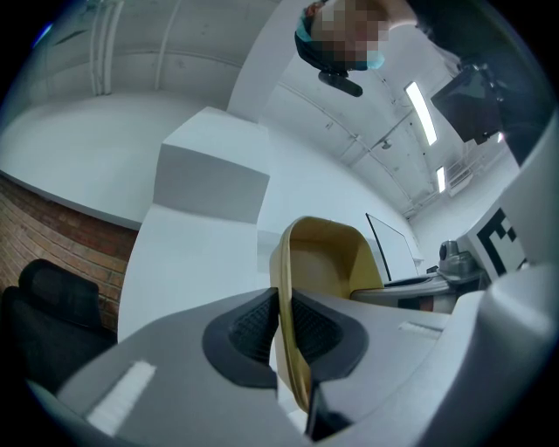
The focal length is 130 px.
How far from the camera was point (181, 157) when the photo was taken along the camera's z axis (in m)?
0.351

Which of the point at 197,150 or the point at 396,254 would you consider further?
the point at 396,254

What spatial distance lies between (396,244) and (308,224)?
1435 mm

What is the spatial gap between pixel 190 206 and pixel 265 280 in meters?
0.464

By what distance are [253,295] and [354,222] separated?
1215 mm

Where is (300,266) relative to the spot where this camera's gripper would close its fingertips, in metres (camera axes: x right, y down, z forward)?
(0.015, -0.002, 0.038)

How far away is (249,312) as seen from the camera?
0.224 feet

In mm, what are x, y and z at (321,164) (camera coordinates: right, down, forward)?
(501, -702, 1466)

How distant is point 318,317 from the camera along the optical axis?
0.066 metres

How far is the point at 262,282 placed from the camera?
0.602 m

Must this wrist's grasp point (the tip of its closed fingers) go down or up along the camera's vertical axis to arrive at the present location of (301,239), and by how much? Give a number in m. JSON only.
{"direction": "up", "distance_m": 0.033}

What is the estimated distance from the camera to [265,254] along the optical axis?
0.688m

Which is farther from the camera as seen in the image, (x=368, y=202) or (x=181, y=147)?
(x=368, y=202)

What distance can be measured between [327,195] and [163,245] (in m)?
1.136

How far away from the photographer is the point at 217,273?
37.3cm

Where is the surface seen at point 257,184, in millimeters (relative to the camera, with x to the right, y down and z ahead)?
(-86, -145, 481)

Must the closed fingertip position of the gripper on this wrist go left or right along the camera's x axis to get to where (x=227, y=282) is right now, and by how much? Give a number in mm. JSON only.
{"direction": "left", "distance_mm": 171}

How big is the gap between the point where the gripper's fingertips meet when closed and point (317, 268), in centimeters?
5.8

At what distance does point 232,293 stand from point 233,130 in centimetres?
71.7

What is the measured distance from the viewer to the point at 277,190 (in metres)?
0.764

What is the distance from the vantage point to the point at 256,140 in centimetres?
61.2

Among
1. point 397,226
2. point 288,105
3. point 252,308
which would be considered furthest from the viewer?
point 397,226

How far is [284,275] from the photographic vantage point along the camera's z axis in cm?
9.5

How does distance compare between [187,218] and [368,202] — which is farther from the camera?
[368,202]

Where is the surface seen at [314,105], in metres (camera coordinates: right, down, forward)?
(0.502, -1.703, 1.493)

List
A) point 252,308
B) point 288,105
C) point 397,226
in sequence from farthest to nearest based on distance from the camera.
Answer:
point 397,226 > point 288,105 > point 252,308

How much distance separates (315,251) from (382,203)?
2917 mm
